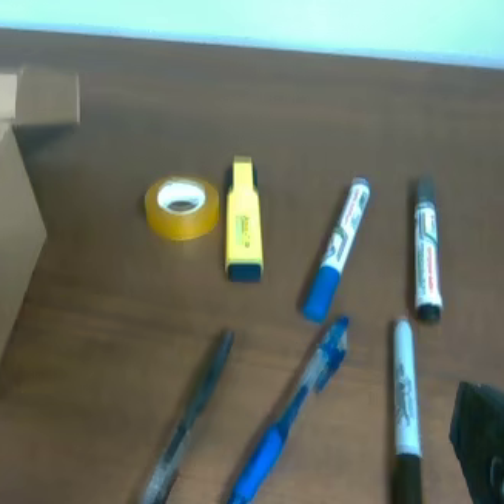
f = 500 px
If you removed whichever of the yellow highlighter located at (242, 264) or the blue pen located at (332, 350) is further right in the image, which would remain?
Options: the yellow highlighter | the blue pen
the yellow highlighter
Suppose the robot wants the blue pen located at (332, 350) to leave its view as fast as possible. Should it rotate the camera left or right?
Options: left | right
left
